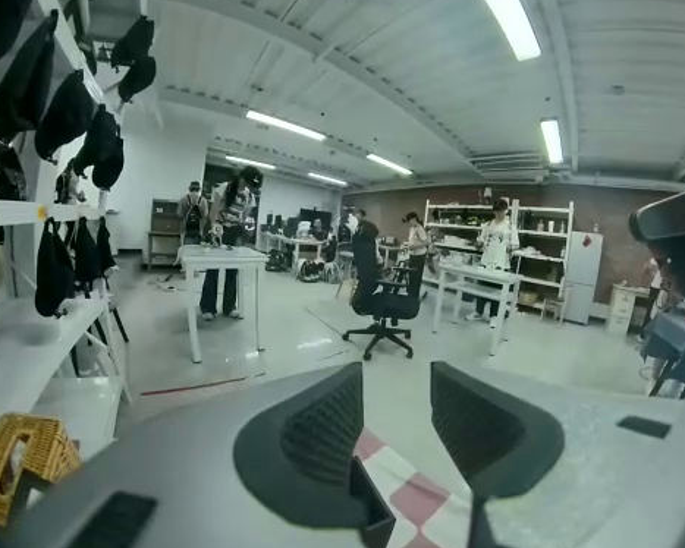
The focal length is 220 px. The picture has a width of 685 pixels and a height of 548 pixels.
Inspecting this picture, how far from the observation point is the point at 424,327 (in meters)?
2.457

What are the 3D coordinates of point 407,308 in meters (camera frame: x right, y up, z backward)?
(0.525, -0.293, -1.768)

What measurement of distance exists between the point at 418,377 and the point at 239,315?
1890mm

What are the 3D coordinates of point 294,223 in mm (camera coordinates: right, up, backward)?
(-1083, 1097, -4862)

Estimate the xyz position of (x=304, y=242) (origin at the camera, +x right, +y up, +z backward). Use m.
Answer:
(-0.780, 0.631, -4.519)

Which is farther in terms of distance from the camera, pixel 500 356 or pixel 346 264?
pixel 346 264

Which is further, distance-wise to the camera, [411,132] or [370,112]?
[411,132]

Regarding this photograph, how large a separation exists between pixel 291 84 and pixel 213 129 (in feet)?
8.352

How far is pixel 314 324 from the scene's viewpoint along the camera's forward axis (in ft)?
7.856

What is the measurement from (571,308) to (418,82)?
4.011m

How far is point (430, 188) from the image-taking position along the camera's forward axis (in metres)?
4.808

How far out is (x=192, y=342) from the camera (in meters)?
1.466

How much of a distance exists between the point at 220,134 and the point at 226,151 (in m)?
0.519

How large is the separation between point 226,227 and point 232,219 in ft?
0.339

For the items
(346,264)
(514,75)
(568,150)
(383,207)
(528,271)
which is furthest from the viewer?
(383,207)

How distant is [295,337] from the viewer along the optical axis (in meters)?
2.079

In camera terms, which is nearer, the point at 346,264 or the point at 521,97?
the point at 521,97

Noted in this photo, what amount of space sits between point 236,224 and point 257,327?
1.016 meters

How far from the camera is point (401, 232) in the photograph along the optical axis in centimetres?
526.1

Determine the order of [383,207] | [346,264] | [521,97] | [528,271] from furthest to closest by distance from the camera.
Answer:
[383,207] > [346,264] > [528,271] > [521,97]

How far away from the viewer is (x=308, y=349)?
1895mm

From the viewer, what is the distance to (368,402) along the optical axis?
1.283 metres

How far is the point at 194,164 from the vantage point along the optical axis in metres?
3.959
